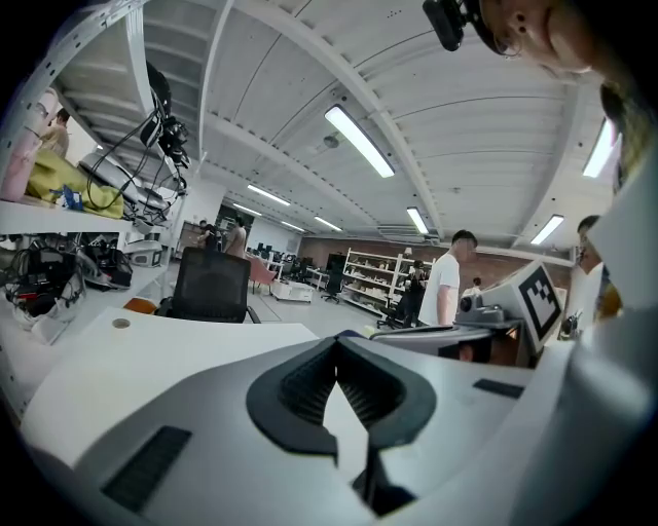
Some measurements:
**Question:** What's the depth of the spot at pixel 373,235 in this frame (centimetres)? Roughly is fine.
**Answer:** 507 cm

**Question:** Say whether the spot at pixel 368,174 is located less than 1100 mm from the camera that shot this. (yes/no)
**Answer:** No

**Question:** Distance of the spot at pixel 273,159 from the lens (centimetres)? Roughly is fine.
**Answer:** 245 cm

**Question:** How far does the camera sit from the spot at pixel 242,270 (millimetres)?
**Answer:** 1045 mm

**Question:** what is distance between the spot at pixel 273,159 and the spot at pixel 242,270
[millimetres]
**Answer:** 2428 mm

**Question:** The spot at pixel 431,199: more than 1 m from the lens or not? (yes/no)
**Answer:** Yes

